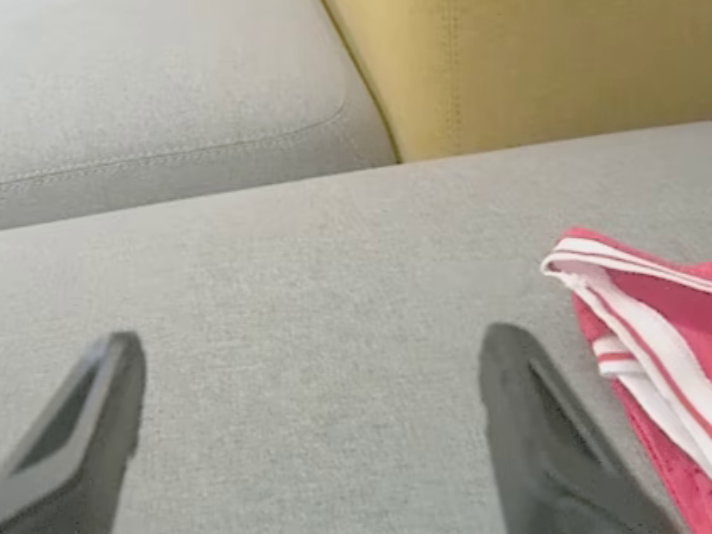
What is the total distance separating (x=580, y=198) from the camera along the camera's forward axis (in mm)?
409

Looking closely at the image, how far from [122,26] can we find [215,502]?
65.6 centimetres

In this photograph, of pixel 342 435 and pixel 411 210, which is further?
pixel 411 210

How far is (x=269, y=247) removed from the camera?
1.279 feet

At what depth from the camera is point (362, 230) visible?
397 millimetres

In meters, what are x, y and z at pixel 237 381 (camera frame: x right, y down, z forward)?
(-0.043, 0.042, 0.300)

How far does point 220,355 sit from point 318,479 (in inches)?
3.01

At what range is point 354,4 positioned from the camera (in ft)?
2.72

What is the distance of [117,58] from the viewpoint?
2.372 ft

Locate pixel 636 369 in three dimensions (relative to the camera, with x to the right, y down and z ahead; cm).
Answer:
(8.8, 3.3, 26.9)

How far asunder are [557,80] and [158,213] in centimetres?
28.8

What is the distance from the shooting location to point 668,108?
0.59 metres

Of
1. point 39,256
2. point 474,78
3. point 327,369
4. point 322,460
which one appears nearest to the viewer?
point 322,460

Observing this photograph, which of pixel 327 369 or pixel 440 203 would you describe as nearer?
pixel 327 369

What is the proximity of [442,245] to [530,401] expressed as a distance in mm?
284

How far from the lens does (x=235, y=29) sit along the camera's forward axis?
0.79m

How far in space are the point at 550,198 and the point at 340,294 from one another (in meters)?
0.13

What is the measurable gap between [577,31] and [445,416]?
0.36 metres

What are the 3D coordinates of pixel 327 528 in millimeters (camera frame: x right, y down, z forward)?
(-9, 77, 243)

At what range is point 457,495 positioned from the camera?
0.820ft

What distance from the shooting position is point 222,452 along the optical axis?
0.27m

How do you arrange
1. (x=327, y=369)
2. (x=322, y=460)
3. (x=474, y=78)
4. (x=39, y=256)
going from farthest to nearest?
(x=474, y=78)
(x=39, y=256)
(x=327, y=369)
(x=322, y=460)

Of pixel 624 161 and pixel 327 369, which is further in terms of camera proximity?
pixel 624 161
